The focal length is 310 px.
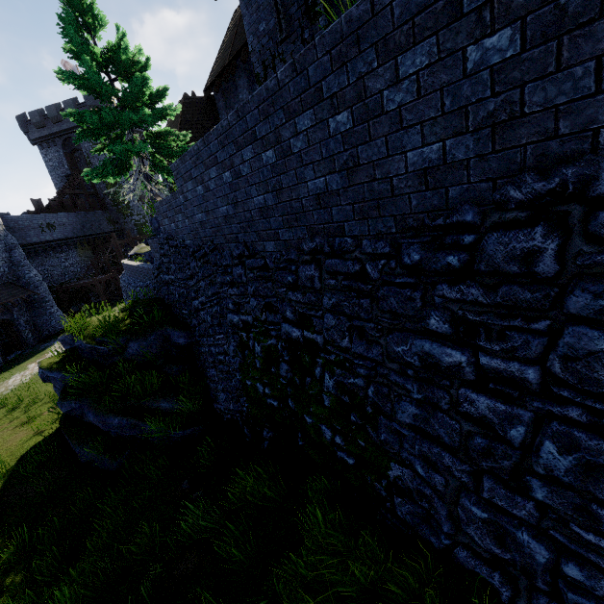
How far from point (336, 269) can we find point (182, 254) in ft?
22.6

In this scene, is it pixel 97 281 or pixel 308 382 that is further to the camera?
pixel 97 281

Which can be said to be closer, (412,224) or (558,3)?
(558,3)

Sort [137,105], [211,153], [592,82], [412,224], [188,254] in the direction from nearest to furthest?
[592,82]
[412,224]
[211,153]
[188,254]
[137,105]

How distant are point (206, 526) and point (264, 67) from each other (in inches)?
514

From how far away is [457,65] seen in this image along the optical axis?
2317 millimetres

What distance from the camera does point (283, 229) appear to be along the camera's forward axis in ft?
15.9

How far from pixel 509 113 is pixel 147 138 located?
579 inches

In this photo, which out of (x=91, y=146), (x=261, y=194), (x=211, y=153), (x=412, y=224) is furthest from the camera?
(x=91, y=146)

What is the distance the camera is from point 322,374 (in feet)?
15.5

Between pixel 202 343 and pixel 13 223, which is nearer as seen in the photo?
pixel 202 343

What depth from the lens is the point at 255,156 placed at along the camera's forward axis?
15.6ft

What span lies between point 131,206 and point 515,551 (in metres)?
48.5

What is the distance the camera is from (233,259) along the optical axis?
21.7ft

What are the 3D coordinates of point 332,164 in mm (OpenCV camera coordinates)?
(355, -1600, 3607)

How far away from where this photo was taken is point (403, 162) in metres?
2.91

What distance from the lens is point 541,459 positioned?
240 centimetres

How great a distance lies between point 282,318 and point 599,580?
14.7 ft

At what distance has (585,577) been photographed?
2.27 meters

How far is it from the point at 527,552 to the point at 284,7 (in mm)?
12699

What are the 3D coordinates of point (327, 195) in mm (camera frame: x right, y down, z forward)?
(318, -1321, 3840)

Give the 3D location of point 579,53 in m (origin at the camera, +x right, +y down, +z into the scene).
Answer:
(1.64, -1.46, 1.82)

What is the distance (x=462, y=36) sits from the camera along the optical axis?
2.23 metres
